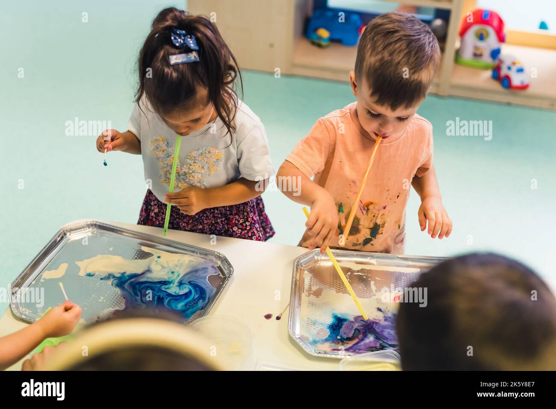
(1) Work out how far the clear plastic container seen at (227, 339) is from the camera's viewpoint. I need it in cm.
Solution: 132.3 centimetres
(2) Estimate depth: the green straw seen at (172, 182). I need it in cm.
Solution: 147.0 centimetres
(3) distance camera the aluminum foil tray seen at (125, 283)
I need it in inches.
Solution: 55.3 inches
